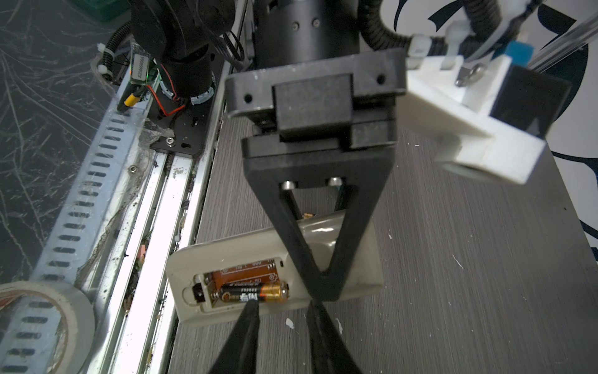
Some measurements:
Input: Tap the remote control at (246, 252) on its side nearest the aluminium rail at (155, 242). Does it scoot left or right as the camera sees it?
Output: right
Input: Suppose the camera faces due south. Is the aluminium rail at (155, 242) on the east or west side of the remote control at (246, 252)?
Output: east
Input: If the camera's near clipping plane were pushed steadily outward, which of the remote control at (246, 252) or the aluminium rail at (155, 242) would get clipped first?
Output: the remote control
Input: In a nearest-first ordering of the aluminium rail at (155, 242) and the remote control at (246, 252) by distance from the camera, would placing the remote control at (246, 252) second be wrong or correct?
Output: wrong
